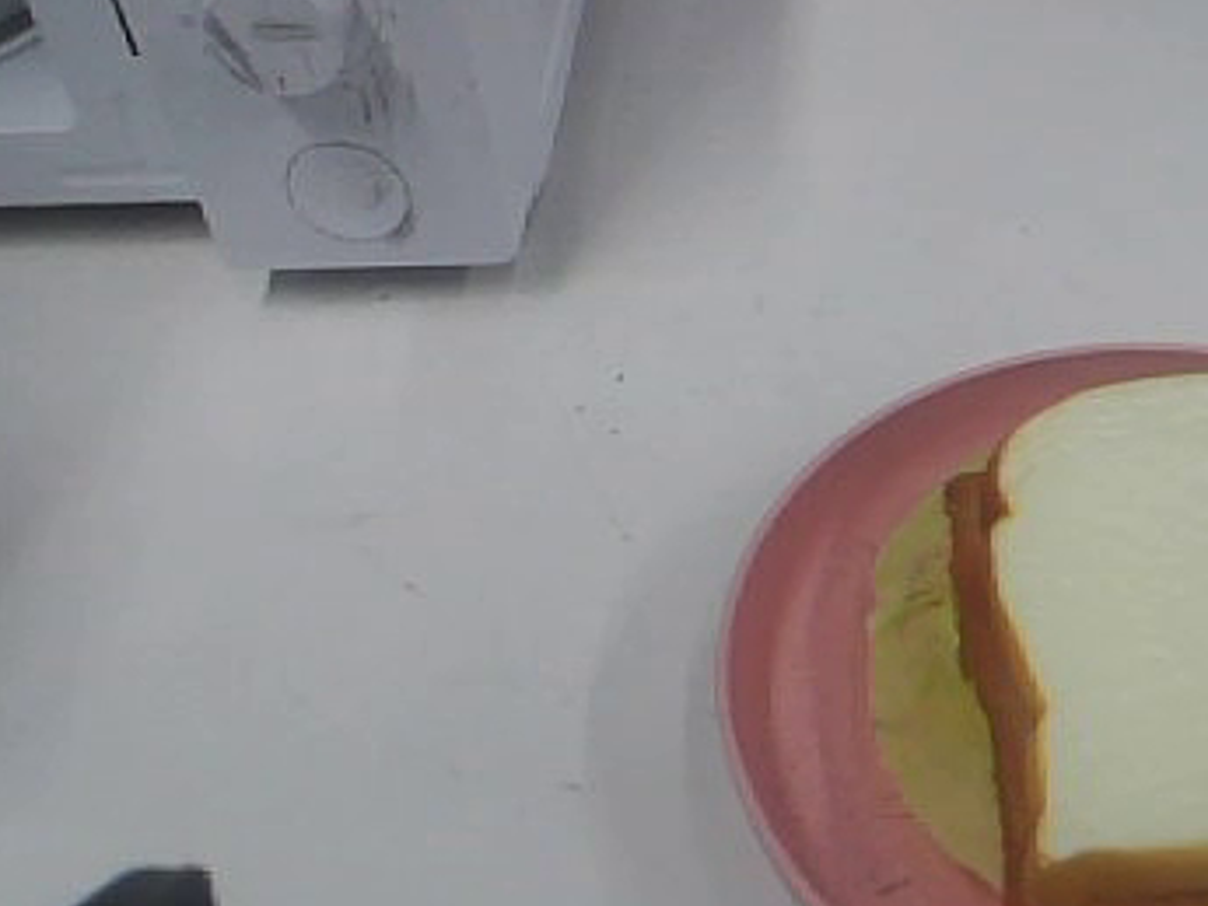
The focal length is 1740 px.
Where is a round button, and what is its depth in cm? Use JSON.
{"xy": [348, 190], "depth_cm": 51.0}
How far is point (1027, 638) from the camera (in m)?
0.380
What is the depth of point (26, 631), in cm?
47.1
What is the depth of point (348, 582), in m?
0.473
